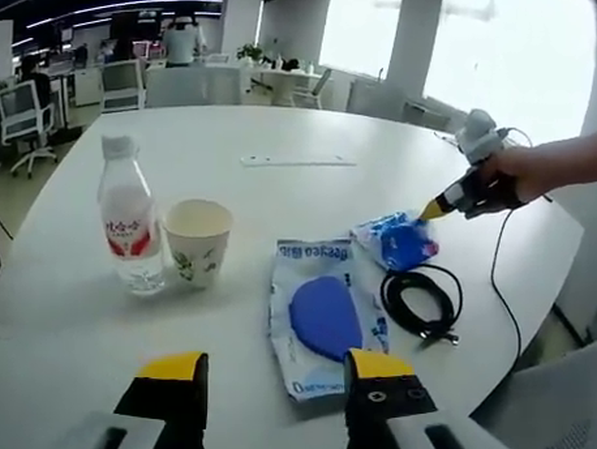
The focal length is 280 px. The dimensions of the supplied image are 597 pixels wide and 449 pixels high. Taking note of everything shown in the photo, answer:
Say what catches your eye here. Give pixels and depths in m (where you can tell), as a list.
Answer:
- round white table (282, 197): 0.485 m
- coiled black cable (421, 300)
- capped water bottle (127, 230)
- paper cup (196, 238): 0.240 m

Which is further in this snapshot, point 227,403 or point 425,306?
point 425,306

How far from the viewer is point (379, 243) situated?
38.5cm

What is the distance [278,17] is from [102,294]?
6.79 meters

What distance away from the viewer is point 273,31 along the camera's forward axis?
5313 mm

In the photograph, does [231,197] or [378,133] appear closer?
[231,197]

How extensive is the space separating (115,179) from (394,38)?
11.667 feet

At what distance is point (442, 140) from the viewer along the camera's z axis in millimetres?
1371

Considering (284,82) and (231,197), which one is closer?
(231,197)

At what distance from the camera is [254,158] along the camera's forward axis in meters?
0.61

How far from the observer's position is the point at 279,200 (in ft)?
1.55

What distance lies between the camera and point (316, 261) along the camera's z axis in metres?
0.34

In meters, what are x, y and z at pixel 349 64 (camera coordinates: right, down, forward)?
(0.799, -2.357, 3.535)

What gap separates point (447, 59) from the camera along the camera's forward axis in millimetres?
2186

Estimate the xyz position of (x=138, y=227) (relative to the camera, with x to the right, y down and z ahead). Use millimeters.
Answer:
(-139, 2, 211)

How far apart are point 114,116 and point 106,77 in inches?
73.02

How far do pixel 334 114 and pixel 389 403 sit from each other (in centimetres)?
128.9

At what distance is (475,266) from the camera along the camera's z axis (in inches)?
16.70
